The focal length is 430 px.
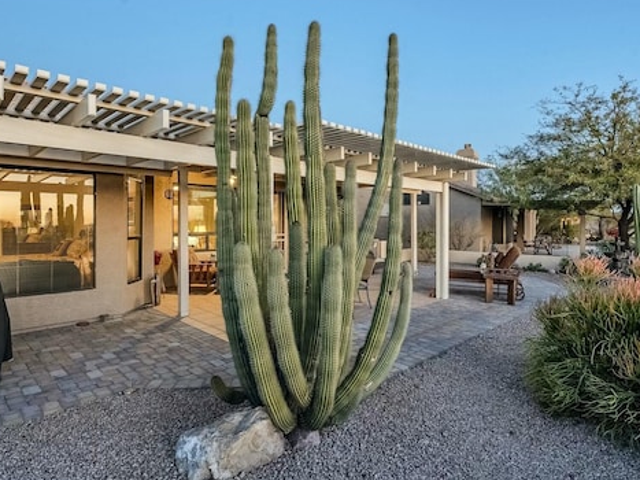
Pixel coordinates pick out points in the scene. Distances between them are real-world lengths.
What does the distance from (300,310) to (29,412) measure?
2.63m

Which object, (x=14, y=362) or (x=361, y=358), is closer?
(x=361, y=358)

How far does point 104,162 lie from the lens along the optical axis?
6645mm

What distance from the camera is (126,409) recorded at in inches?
152

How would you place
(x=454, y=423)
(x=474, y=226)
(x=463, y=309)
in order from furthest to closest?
(x=474, y=226)
(x=463, y=309)
(x=454, y=423)

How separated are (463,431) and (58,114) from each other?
15.8 ft

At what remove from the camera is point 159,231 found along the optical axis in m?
9.96

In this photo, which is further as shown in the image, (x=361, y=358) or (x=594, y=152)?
(x=594, y=152)

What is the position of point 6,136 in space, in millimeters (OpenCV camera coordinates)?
(-2765, -912, 3725)

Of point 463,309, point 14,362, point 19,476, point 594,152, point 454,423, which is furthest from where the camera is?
point 594,152

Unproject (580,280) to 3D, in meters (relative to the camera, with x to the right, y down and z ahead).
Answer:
(3.01, 0.46, 5.09)

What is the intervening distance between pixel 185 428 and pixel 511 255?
8.33m

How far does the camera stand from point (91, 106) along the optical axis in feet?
12.1

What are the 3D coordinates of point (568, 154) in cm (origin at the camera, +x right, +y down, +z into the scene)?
(835, -290, 1469)

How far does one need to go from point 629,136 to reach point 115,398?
16.0m

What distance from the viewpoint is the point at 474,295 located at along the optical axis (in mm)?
10244

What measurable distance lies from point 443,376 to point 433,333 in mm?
1862

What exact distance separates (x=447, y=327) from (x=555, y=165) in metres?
10.3

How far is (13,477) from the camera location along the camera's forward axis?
283 cm

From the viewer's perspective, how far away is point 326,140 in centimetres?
611

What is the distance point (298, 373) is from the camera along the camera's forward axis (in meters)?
3.06

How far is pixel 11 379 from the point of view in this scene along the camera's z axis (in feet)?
14.8

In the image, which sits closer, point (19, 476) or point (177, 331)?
point (19, 476)
